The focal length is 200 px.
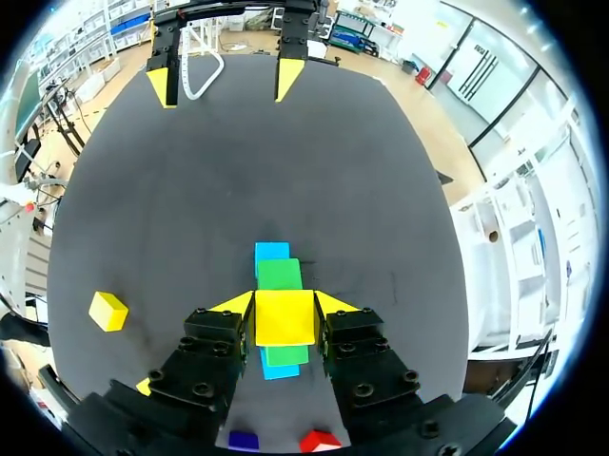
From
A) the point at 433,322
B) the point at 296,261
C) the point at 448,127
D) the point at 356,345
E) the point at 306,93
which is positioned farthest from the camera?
the point at 448,127

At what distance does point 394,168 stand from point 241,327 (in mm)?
301

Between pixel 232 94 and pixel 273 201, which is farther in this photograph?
pixel 232 94

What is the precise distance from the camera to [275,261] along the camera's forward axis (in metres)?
0.14

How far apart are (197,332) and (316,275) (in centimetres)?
14.1

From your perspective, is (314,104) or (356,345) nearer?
(356,345)

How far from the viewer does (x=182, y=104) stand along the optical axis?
264 mm

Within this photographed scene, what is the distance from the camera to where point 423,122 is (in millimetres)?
1903

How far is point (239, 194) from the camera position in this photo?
0.22m

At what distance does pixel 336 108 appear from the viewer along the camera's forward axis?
0.32 m

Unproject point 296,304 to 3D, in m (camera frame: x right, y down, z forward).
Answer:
(0.003, 0.050, 0.114)

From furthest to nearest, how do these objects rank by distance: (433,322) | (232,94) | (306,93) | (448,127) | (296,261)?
(448,127)
(306,93)
(232,94)
(433,322)
(296,261)

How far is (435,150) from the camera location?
1698 millimetres

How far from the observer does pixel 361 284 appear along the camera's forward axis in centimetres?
19.9

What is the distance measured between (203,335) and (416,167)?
14.58 inches

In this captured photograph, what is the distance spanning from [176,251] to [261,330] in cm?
12.8

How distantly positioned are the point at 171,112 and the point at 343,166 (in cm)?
28.8

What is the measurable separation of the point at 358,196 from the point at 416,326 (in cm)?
18.4

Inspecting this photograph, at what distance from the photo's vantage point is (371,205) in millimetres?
241

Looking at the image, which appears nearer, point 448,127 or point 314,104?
point 314,104

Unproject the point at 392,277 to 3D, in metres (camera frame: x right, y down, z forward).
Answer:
(0.117, 0.066, 0.208)

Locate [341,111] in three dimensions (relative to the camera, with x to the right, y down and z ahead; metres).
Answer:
(0.088, -0.199, 0.317)

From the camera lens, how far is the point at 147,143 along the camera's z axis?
222 millimetres
